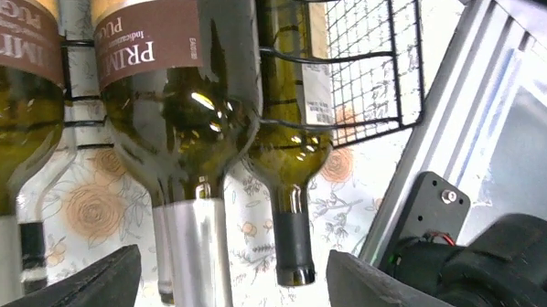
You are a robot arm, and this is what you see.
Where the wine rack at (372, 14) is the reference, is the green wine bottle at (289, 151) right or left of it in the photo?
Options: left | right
left
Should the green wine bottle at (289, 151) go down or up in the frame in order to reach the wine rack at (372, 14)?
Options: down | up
up
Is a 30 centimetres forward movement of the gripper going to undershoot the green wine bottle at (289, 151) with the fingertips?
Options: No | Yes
No
